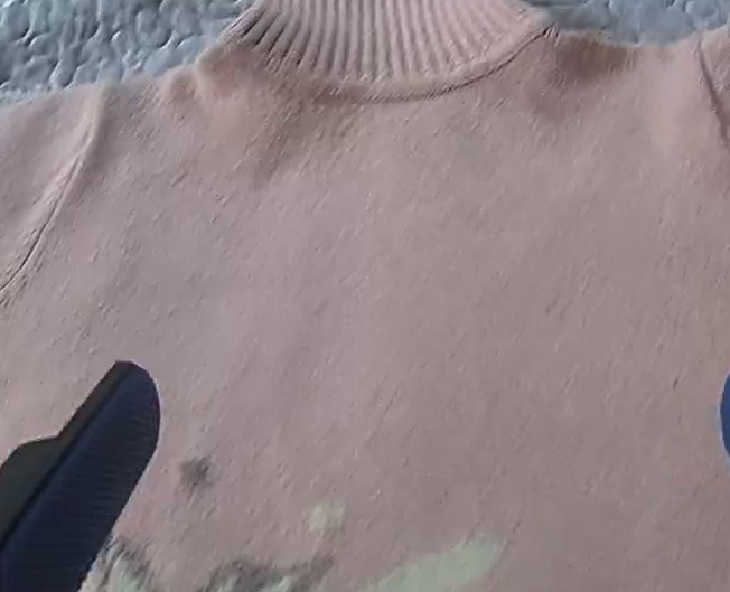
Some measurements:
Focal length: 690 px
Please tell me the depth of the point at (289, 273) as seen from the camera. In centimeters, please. 29.6 cm
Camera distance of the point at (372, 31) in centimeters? 35.7 cm
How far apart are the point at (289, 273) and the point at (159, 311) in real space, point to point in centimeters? 6.1 cm
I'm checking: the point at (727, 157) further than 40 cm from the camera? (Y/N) N
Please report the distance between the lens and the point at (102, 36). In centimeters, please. 38.8 cm
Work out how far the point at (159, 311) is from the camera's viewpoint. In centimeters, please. 29.5 cm
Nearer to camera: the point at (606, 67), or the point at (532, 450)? the point at (532, 450)
